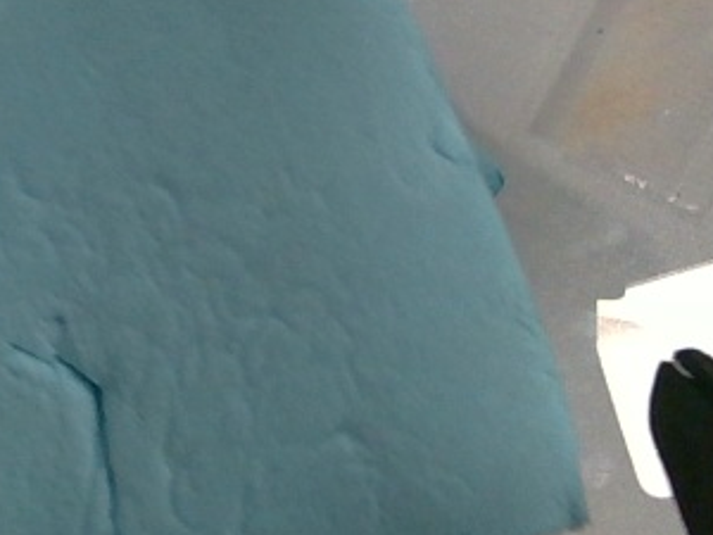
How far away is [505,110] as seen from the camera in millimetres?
196

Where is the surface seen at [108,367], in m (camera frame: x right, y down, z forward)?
(-0.021, 0.008, 0.078)

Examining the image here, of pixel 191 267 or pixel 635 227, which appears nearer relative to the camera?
pixel 191 267

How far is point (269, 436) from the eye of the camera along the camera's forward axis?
0.079 meters

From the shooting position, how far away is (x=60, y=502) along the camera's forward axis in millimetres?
80

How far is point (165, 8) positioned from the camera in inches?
2.95

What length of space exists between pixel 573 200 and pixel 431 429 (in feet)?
0.419

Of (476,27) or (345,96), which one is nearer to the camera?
(345,96)

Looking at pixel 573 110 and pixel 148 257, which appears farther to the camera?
pixel 573 110

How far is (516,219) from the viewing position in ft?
0.653

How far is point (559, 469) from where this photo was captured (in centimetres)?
8.0

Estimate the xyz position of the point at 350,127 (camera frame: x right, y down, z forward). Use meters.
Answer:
(-0.001, -0.011, 0.076)

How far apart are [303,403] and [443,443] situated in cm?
1.2

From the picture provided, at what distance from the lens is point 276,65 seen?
7.6 cm

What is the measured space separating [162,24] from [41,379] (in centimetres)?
3.1

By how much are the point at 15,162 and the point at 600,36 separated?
145mm

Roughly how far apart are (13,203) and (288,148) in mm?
24

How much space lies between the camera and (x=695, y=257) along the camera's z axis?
0.199 metres

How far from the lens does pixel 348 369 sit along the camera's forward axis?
7.9 cm

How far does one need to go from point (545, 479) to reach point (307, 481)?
19 millimetres

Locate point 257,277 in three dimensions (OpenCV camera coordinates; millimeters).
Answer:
(-8, 1, 78)
